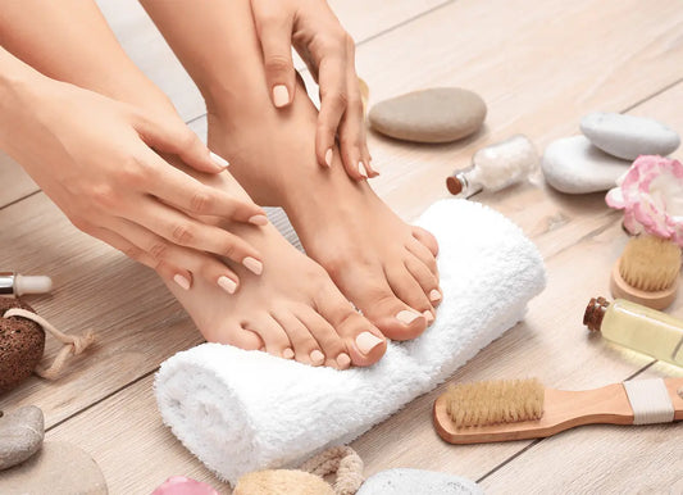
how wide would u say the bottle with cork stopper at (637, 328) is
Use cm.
2.9
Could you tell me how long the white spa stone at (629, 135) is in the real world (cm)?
7.4
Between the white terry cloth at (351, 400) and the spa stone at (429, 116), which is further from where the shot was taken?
spa stone
